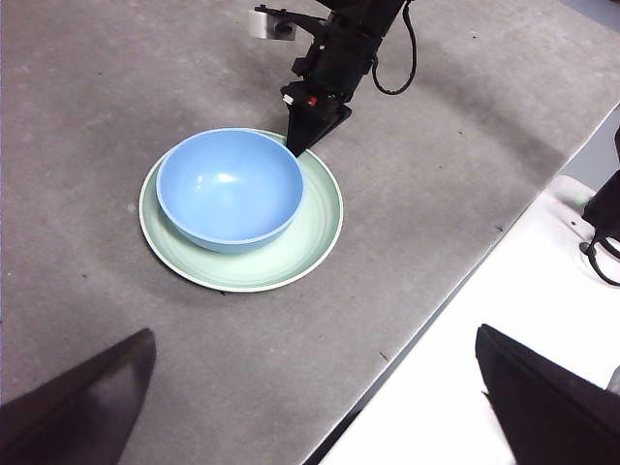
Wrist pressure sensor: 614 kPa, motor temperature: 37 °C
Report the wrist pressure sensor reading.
The wrist pressure sensor reads 614 kPa.
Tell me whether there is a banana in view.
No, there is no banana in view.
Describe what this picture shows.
A blue bowl sits on a pale green plate on a grey surface, with black mechanical parts nearby and dark gripper fingers at the bottom edges.
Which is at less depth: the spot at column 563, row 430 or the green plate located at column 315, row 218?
the spot at column 563, row 430
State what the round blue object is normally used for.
Holding food
